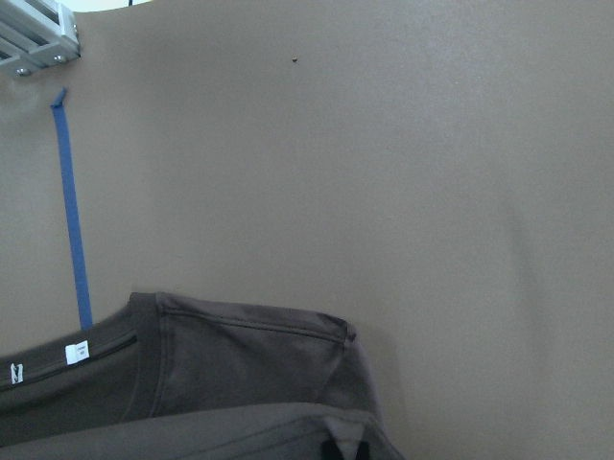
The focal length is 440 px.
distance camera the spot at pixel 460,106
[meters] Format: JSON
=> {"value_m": 0.284}
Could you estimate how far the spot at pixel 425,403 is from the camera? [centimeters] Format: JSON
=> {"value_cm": 27.0}
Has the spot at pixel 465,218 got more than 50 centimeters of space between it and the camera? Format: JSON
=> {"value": false}
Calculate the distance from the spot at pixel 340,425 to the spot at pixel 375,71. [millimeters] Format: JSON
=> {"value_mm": 224}
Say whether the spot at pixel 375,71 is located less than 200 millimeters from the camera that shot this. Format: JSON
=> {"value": false}
